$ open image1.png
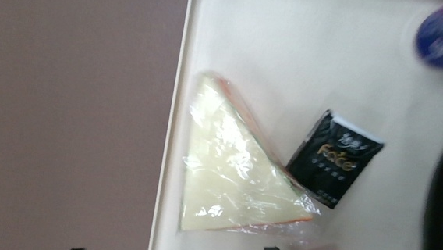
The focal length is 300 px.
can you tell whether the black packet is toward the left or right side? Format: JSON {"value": "right"}
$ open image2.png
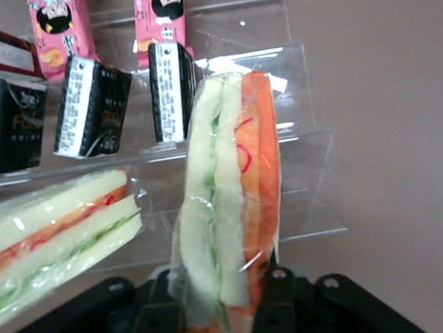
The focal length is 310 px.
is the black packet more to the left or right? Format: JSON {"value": "left"}
